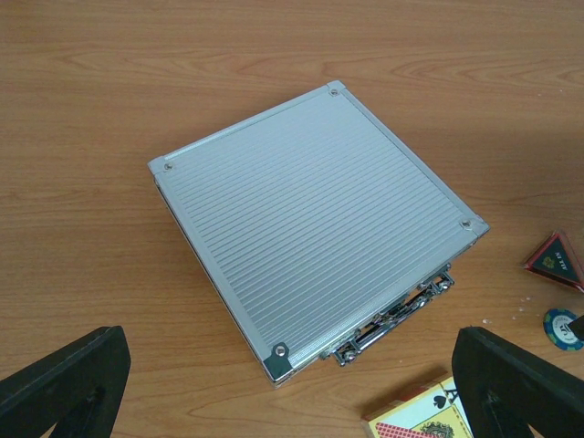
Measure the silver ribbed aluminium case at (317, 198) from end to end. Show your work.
Real size ≈ 21.3 cm
Edge pixels: (265, 111), (393, 326)
Size in pixels = √((393 - 265)² + (326 - 111)²) = 250 px
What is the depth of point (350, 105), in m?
0.338
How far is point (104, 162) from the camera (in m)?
0.365
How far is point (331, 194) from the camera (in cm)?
28.6
